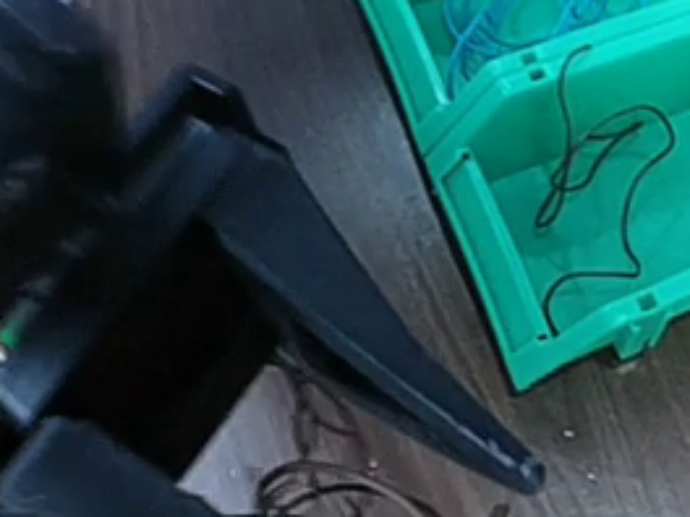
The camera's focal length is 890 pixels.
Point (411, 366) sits 16 centimetres from the camera.
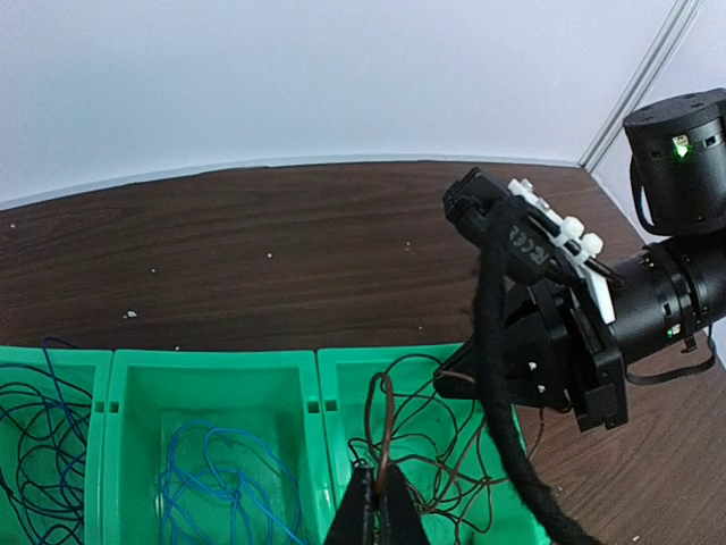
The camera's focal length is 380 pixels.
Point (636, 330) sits 16 centimetres from the camera.
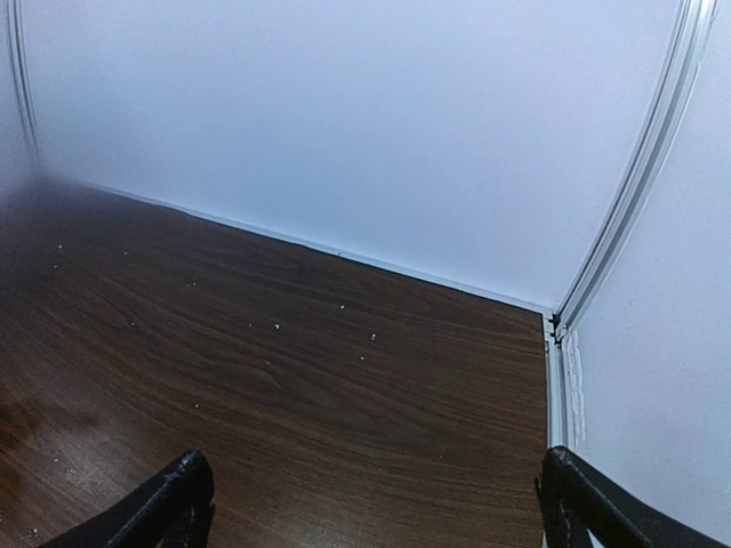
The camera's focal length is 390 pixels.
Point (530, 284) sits 54 centimetres from the camera.
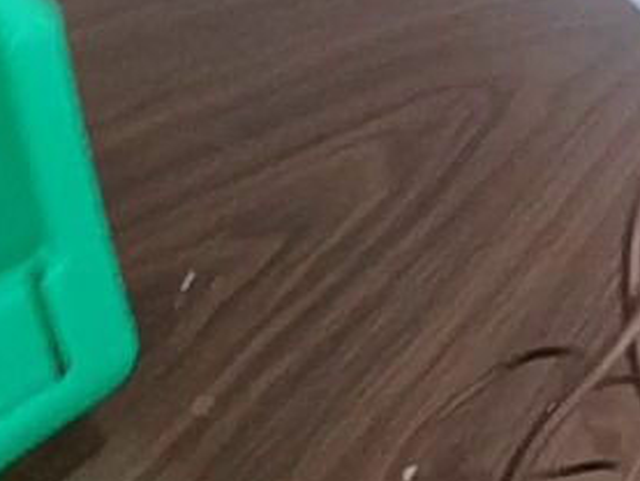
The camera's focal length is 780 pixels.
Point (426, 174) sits 26 centimetres from the camera.
